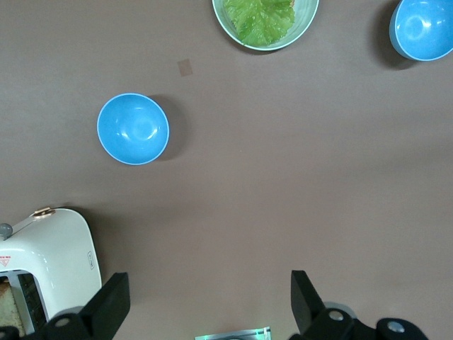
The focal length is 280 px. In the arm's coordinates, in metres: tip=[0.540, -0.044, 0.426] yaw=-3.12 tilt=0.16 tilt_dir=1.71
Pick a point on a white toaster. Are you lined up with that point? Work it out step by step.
White toaster: pixel (46, 263)
Going straight down, the gripper lands at: (219, 151)
Offset right in the image ≈ -0.304 m
Offset up in the image ≈ -0.162 m
Image right, in the arm's axes = (cos(yaw), sin(yaw)) = (cos(-3.12), sin(-3.12)) = (-1.000, -0.022)
Image up, in the arm's axes = (-sin(yaw), cos(yaw)) = (0.022, -1.000)
Move = offset right * image right + offset up * image up = -0.304 * (-1.000, -0.022) + (-0.162) * (0.022, -1.000) = (0.300, 0.169) m
Goal = tip + move = (0.540, -0.044) + (0.300, 0.169) = (0.840, 0.125) m
Length of the move = sqrt(0.300^2 + 0.169^2) = 0.344 m
Lined up (within 0.02 m)? 0.344 >= 0.02, so no
